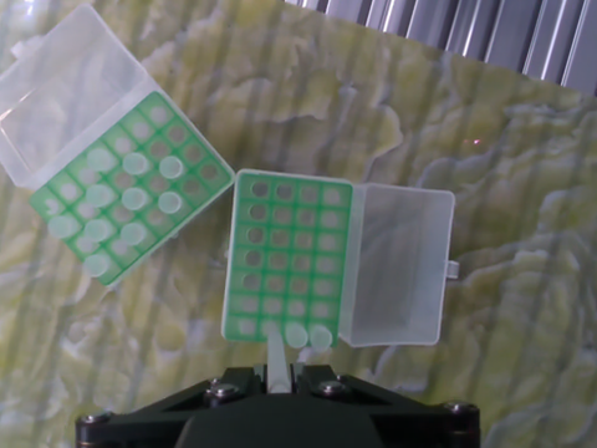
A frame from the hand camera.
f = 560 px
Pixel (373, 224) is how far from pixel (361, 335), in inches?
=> It's about 5 inches.
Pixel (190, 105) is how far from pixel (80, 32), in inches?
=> It's about 4 inches.
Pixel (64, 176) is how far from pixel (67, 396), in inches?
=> It's about 10 inches.
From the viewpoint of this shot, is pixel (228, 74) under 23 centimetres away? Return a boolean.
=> False
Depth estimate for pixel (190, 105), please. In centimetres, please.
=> Somewhere near 53 centimetres.
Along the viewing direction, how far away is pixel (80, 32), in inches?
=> 19 inches, roughly.
